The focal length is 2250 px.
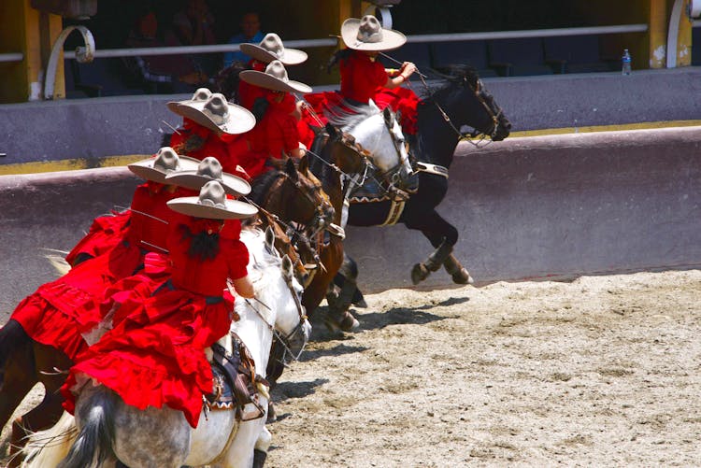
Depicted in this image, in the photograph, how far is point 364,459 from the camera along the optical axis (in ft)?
44.0

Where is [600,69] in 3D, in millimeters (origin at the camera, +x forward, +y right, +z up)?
(28078, 3118, 2052)

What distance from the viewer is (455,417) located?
14828mm

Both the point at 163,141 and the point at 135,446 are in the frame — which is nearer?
the point at 135,446

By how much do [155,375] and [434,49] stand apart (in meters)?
18.8

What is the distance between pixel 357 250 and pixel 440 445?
720 cm

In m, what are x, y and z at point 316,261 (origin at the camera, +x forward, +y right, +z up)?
(14.81, -0.22, -0.18)

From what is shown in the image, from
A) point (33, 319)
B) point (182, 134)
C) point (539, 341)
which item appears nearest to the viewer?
point (33, 319)

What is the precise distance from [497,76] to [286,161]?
12.9 metres

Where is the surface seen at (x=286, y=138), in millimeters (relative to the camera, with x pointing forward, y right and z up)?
(15969, -454, 676)

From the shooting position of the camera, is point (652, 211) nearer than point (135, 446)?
No

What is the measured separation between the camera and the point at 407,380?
16.4m

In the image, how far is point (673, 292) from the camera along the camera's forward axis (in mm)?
20953

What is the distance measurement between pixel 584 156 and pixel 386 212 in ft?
10.2

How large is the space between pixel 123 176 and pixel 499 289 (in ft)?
14.7

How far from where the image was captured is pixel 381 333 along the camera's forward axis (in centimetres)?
1883

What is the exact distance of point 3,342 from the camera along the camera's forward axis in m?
11.7

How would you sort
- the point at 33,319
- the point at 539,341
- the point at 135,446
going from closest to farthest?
the point at 135,446, the point at 33,319, the point at 539,341

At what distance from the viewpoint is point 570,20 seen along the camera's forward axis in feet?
99.0

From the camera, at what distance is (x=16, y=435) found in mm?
11984

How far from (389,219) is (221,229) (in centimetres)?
953

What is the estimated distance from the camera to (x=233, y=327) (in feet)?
36.1

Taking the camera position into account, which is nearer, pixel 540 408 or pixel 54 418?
pixel 54 418
